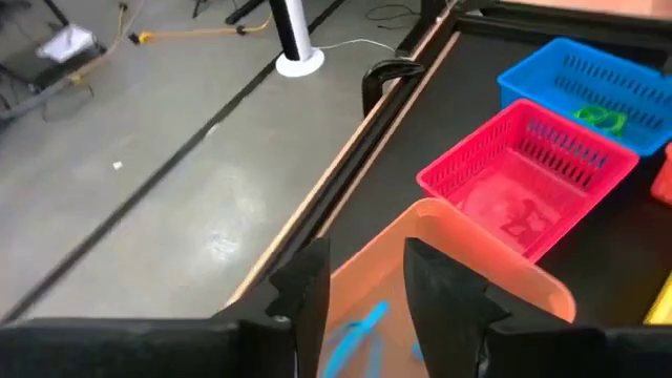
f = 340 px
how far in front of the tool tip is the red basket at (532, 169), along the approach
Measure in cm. 24.2 centimetres
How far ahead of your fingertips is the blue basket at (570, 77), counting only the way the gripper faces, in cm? 32.5 centimetres
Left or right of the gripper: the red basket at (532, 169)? Right
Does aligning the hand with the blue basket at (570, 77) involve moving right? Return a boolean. True
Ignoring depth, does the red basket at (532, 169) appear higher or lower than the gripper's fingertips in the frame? Higher
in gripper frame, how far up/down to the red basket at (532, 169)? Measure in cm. Down 4.2 centimetres
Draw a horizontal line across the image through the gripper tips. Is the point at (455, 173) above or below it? Above
